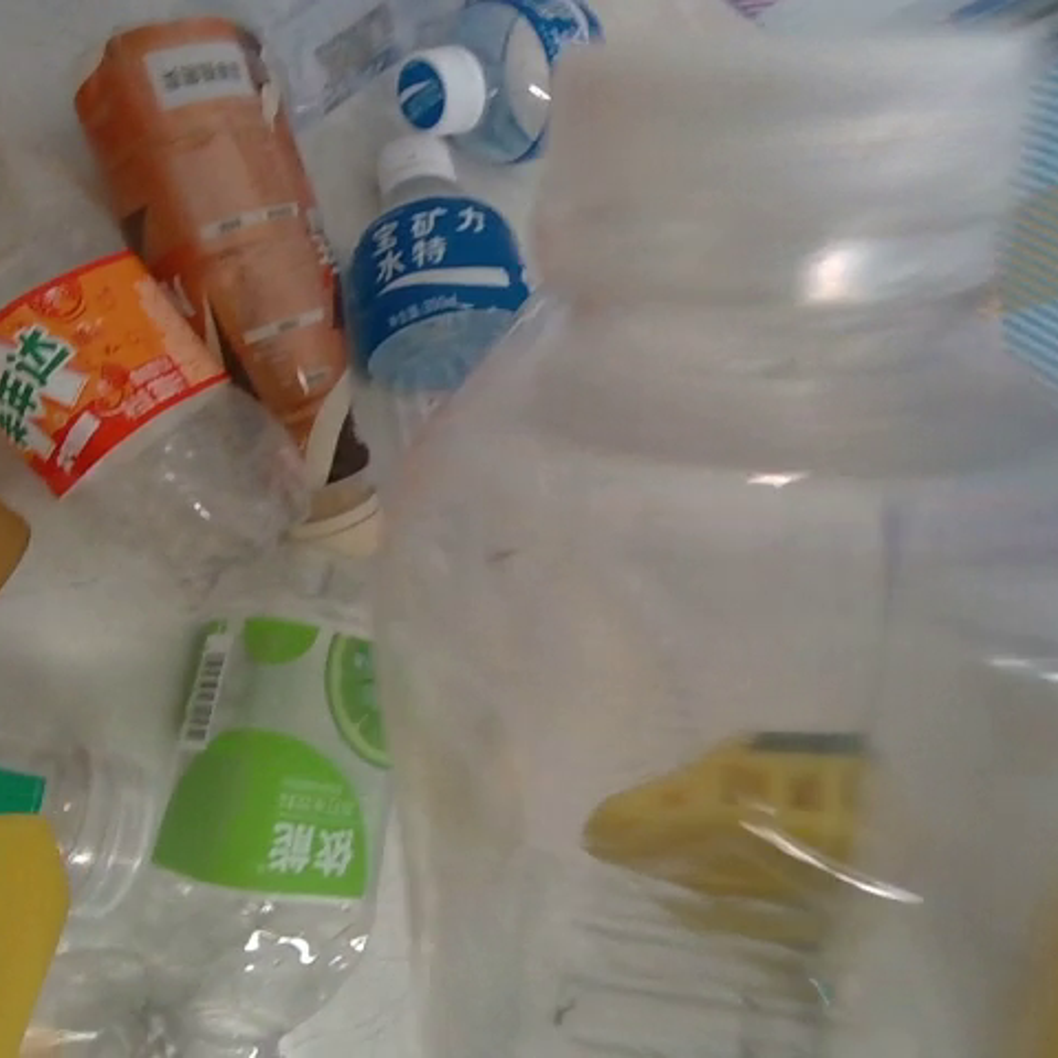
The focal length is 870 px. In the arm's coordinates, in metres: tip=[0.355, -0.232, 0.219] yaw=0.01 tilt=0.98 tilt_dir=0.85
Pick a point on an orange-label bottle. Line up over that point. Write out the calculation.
Orange-label bottle: at (87, 358)
Going straight down, the gripper lands at: (32, 786)
Offset right in the image ~ -0.001 m
Offset up in the image ~ 0.101 m
Image right, in the arm's axes = (cos(yaw), sin(yaw)) = (cos(0.01), sin(0.01)) = (1.000, 0.010)
Image up, in the arm's axes = (-sin(yaw), cos(yaw)) = (-0.010, 1.000)
Move = offset right * image right + offset up * image up = -0.001 * (1.000, 0.010) + 0.101 * (-0.010, 1.000) = (-0.002, 0.101) m
Goal = tip + move = (0.355, -0.232) + (-0.002, 0.101) = (0.353, -0.131) m
Length of the move = sqrt((-0.002)**2 + 0.101**2) = 0.101 m
Lined up to begin with (within 0.02 m)? 0.101 >= 0.02, so no
